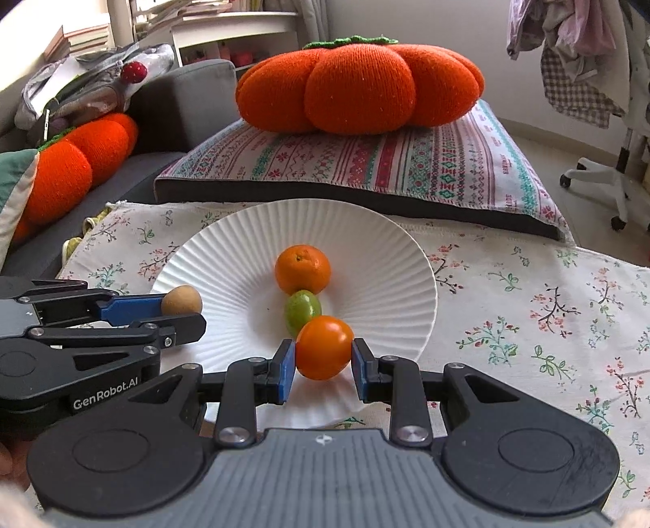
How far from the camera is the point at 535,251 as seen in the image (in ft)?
0.827

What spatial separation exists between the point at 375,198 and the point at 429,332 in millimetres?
179

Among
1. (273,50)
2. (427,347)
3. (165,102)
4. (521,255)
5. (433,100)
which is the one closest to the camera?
(427,347)

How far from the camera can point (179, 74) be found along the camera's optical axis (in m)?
0.427

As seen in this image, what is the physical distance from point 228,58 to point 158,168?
4.412 ft

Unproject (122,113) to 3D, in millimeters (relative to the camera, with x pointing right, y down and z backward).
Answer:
(-407, -328, -446)

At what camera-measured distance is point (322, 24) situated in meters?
1.328

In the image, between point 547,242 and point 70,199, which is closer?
point 547,242

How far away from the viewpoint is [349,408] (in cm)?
14.2

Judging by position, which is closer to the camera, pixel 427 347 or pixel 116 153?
pixel 427 347

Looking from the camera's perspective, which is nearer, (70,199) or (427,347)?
(427,347)

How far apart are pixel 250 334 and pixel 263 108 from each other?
26.9cm

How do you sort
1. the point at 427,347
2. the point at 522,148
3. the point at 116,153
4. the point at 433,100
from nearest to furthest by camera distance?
the point at 427,347 → the point at 433,100 → the point at 116,153 → the point at 522,148

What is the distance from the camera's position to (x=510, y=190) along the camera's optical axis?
26.5 cm

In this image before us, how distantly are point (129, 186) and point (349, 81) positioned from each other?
15.33 inches

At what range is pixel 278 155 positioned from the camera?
0.347 meters

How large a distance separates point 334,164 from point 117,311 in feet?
0.858

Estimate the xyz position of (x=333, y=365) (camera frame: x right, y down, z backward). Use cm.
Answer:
(0.5, 4.2, -13.8)

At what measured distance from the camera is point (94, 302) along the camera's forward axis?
0.142 metres

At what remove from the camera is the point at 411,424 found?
0.198ft

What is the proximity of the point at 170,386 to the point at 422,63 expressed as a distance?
1.172 ft

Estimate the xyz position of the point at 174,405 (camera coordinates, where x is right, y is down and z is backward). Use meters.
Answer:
(-0.037, 0.032, -0.064)

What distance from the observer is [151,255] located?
31.1cm
